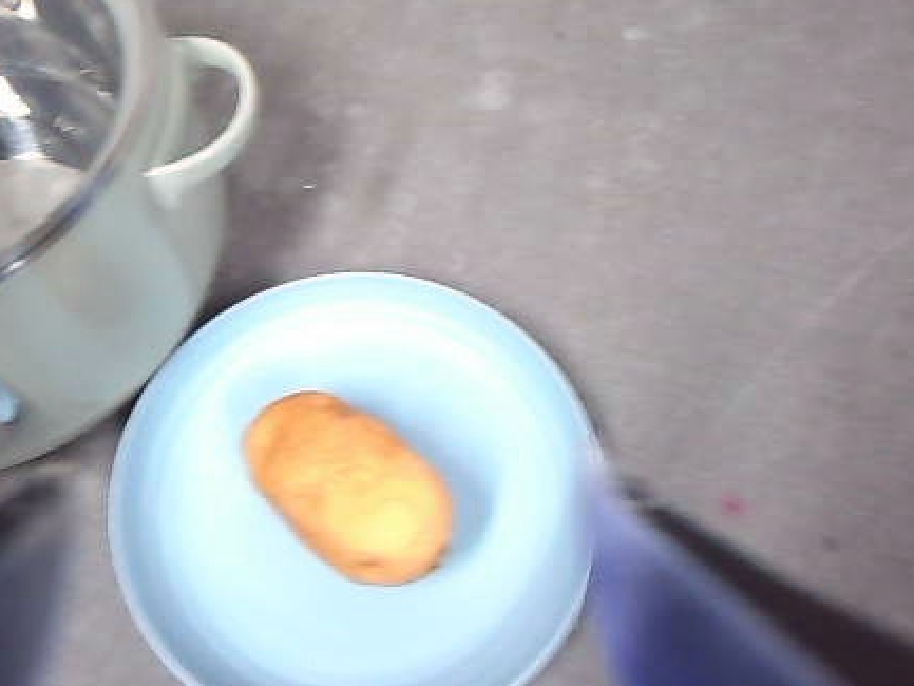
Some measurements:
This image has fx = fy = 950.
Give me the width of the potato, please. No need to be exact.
53 millimetres
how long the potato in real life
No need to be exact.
89 millimetres
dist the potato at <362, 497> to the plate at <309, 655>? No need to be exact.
75 millimetres
